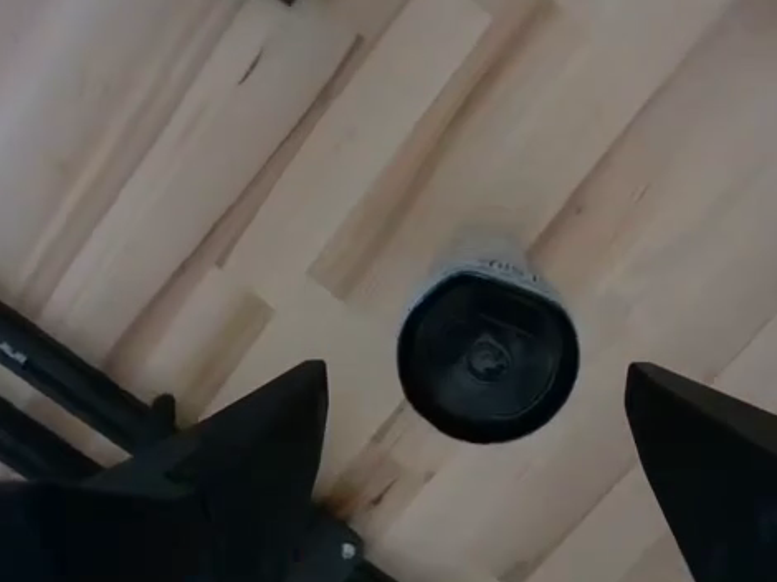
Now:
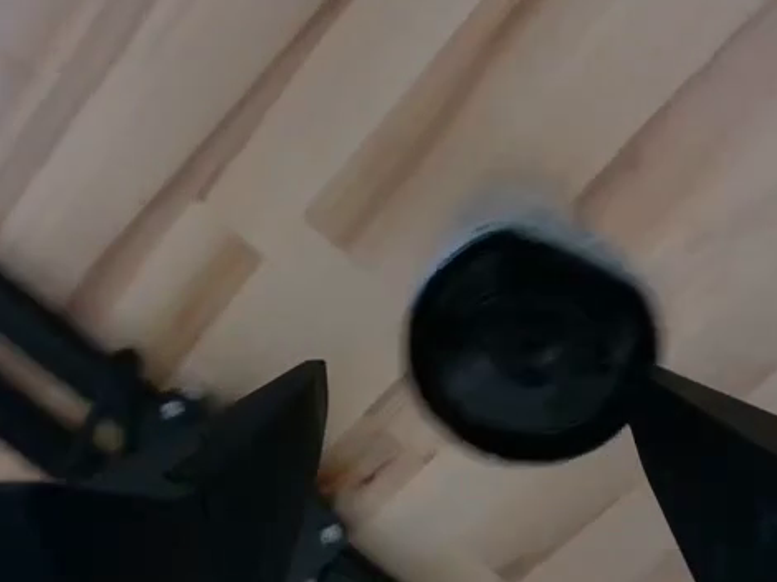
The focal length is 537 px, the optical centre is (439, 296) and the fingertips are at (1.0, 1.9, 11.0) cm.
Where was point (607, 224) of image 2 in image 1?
[557, 266]
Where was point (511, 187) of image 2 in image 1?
[476, 239]
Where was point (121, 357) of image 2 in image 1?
[159, 405]
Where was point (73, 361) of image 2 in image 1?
[115, 413]
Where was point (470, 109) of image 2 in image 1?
[439, 176]
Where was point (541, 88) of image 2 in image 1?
[496, 155]
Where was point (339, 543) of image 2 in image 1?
[355, 558]
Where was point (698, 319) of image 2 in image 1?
[640, 343]
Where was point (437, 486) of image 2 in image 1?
[439, 502]
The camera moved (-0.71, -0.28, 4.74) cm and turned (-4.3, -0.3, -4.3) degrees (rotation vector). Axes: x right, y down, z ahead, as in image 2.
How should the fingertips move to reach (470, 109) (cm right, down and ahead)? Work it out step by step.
Same point in image 1: (439, 176)
Lens distortion: small
Without the rotation = (439, 176) rotated by (4.3, 0.3, 4.3) degrees = (453, 133)
Disparity in y = 133 - 109 = 24 px
Pixels from centre = 133 - 296 = -163 px
Depth = (focal length × move down - pixels from centre × move ahead) / disparity = (537 × (-0.28) - (-163) × 4.74) / 24 = (-150.36 - (-772.62)) / 24 = 622.26 / 24 = 25.9 cm
Right of the camera = (x - centre x) × depth / focal length = (470 - 439) × 25.9 / 537 = 1.5 cm
Down from the camera = (y - centre y) × depth / focal length = (109 - 296) × 25.9 / 537 = -9.0 cm
From the fingertips = (right, down, depth) - fingertips = (1.5, -9.0, 25.9) - (1.0, 1.9, 11.0) = (0.5, -10.9, 14.9) cm
Between the fingers? no
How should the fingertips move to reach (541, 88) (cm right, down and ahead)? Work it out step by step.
Same point in image 1: (496, 155)
Lens distortion: small
Without the rotation = (496, 155) rotated by (4.3, 0.3, 4.3) degrees = (512, 116)
Disparity in x = 512 - 541 = -29 px
Pixels from centre = 512 - 439 = 73 px
Depth = (focal length × move right - pixels from centre × move ahead) / disparity = (537 × (-0.71) - 73 × 4.74) / (-29) = (-381.27 - 346.02) / (-29) = -727.29 / (-29) = 25.1 cm
Right of the camera = (x - centre x) × depth / focal length = (541 - 439) × 25.1 / 537 = 4.8 cm
Down from the camera = (y - centre y) × depth / focal length = (88 - 296) × 25.1 / 537 = -9.7 cm
From the fingertips = (right, down, depth) - fingertips = (4.8, -9.7, 25.1) - (1.0, 1.9, 11.0) = (3.8, -11.6, 14.1) cm
Between the fingers? no
